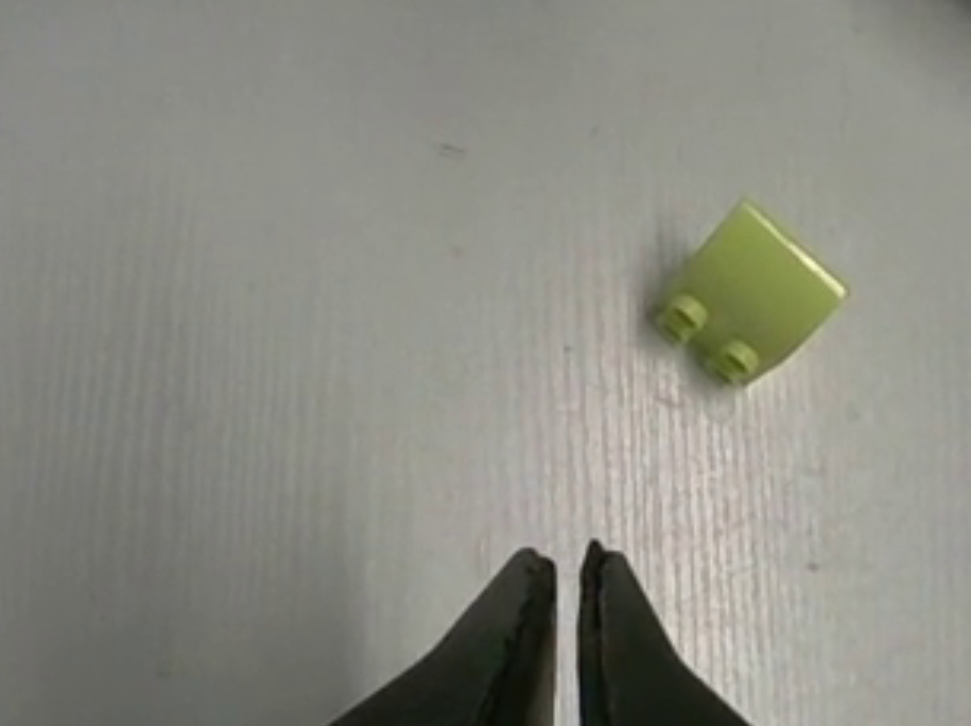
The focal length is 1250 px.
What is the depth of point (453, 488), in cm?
30.5
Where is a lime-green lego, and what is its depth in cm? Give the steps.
Position in the image: (752, 294)
Edge pixels: (696, 257), (798, 348)
Size in the image = sqrt((798 - 696)**2 + (348 - 257)**2) = 137 px
Real size ~ 3.1 cm
Distance from the camera = focal length * real size / size in the image = 1250 * 3.1 / 137 = 28.3 cm
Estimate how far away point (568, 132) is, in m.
0.320
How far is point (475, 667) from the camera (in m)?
0.107
